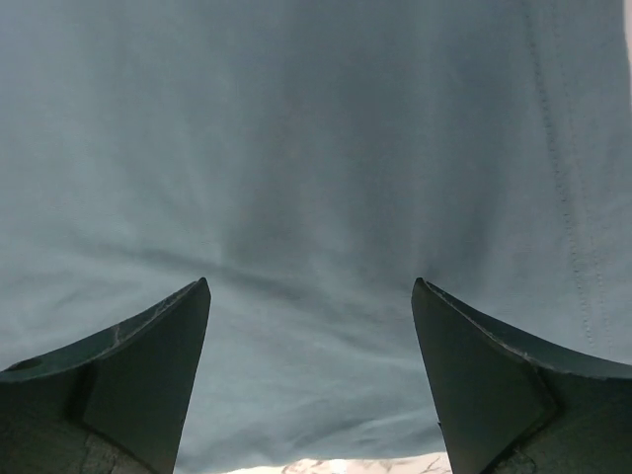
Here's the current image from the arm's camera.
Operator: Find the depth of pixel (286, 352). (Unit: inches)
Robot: Roughly 7.2 inches from the viewpoint.
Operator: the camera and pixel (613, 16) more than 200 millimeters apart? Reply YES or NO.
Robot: NO
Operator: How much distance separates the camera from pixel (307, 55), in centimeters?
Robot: Around 12.8 centimeters.
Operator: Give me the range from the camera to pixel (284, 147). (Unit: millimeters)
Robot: Looks like 142 millimeters.
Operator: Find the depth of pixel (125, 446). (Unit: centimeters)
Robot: It's about 8.4 centimeters away.
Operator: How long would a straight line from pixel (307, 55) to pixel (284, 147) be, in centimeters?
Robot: I get 3.2 centimeters.
